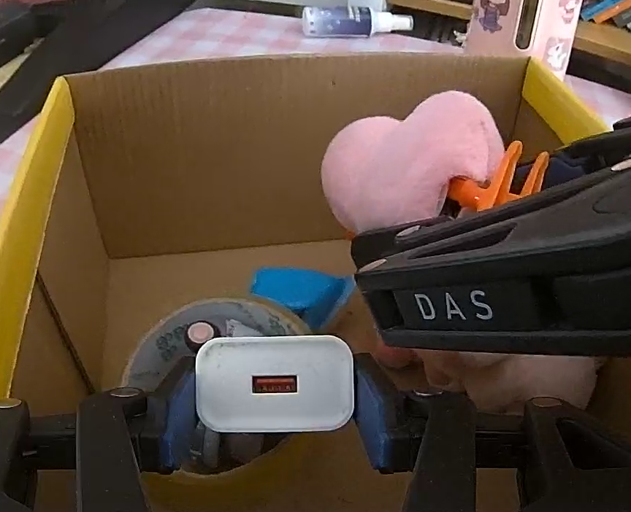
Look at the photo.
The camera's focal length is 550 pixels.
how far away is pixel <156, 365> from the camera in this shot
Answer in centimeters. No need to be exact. Approximately 21 cm.
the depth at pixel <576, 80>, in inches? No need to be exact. Approximately 21 in.
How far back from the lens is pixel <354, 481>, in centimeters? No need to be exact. Approximately 22 cm.
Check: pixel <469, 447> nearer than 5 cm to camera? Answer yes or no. No.
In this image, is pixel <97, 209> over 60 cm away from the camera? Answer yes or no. No.
